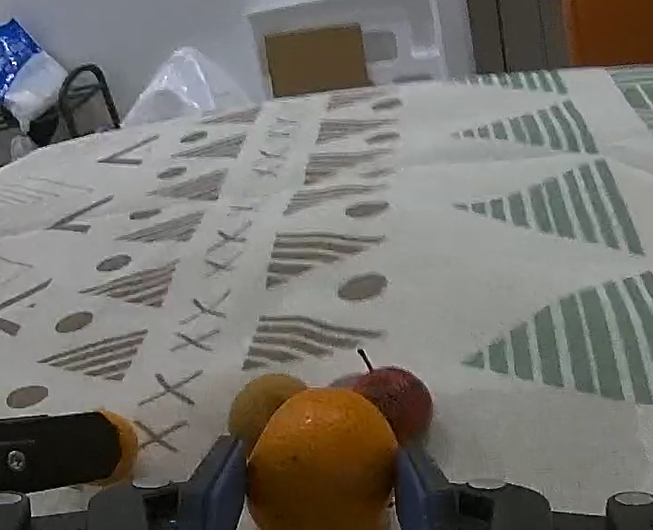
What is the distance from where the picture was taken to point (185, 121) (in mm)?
471

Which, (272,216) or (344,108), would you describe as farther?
(344,108)

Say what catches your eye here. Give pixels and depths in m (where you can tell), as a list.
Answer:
- small red apple [400, 398]: 0.193 m
- green-brown fruit [264, 404]

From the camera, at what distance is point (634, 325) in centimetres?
20.6

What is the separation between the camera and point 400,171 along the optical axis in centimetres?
32.9

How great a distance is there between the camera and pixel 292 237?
28.9cm

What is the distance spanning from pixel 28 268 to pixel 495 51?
1.442m

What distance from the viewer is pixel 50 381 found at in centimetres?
25.0

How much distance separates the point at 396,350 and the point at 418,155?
0.142 m

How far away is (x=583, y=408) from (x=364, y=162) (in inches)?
7.71

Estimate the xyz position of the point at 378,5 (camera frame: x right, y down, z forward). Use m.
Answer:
(0.124, -0.616, 1.542)

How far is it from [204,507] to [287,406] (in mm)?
56

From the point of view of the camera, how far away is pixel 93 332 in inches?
10.72

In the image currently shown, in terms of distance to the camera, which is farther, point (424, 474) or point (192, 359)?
point (192, 359)

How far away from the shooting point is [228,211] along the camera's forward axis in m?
0.333

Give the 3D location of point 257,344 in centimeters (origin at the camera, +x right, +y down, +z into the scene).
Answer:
(-2.5, 2.8, 24.4)

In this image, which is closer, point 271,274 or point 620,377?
point 620,377

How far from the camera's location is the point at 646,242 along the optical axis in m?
0.242
